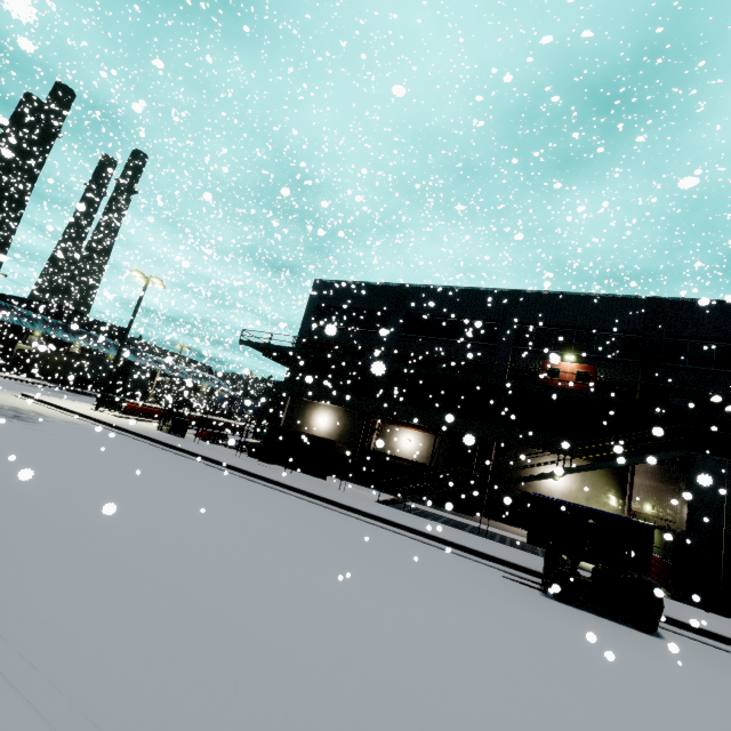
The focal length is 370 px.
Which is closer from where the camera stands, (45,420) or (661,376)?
(45,420)

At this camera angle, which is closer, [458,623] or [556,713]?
[556,713]

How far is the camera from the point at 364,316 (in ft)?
96.6

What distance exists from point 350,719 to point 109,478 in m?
9.61

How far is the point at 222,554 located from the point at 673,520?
16.5 m

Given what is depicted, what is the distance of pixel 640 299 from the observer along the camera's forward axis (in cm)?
2233

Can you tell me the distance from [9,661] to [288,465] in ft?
50.6

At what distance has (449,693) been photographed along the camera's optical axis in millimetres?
4492

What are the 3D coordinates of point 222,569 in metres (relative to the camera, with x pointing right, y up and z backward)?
(-2.48, -3.53, -6.32)

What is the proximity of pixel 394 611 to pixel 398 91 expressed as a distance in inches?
306

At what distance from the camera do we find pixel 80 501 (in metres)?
7.79

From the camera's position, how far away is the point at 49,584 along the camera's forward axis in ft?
15.3

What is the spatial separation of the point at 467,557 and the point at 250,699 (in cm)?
941

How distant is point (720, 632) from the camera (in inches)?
368

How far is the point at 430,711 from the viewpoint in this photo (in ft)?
13.5

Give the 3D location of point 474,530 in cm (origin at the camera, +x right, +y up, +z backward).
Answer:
(492, -745, -1650)

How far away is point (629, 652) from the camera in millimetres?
7273

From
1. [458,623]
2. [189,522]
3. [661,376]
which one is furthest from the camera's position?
[661,376]

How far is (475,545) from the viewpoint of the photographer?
12.5 meters

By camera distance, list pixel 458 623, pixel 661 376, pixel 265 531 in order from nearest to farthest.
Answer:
pixel 458 623, pixel 265 531, pixel 661 376

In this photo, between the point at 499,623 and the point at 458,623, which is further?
the point at 499,623

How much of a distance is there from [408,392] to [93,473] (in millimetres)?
19229

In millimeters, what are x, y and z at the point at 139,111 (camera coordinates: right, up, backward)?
(-3689, 4156, -5977)
